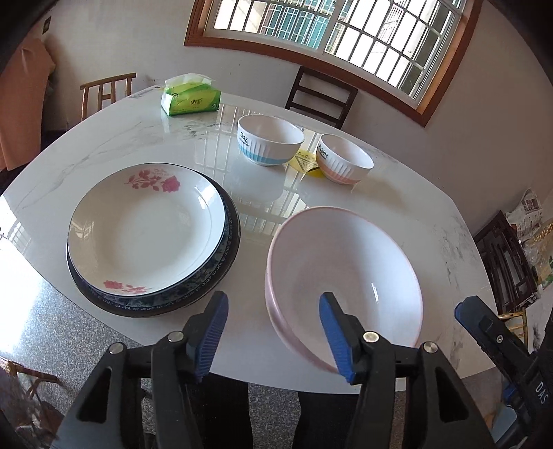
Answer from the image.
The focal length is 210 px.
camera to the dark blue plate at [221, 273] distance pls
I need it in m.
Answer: Depth: 0.179 m.
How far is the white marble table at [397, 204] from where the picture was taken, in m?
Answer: Estimated at 0.409 m.
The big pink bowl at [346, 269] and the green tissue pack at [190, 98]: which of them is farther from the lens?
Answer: It's the green tissue pack.
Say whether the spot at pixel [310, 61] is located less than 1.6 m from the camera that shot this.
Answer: yes
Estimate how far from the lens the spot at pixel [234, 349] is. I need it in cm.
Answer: Depth: 16.5 cm.
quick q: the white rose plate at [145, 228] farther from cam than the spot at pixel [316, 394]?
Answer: yes
